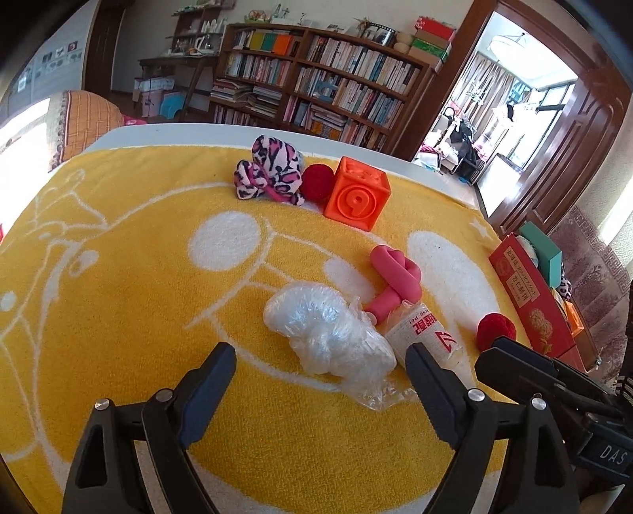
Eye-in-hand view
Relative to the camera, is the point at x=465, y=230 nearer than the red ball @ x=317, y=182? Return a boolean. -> False
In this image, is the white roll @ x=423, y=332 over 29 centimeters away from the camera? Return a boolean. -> False
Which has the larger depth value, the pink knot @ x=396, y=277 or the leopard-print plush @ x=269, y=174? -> The leopard-print plush
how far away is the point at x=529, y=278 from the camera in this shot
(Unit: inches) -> Approximately 9.4 inches
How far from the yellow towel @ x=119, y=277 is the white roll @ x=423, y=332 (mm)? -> Approximately 202 millimeters
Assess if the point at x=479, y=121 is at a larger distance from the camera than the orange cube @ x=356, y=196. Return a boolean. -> True
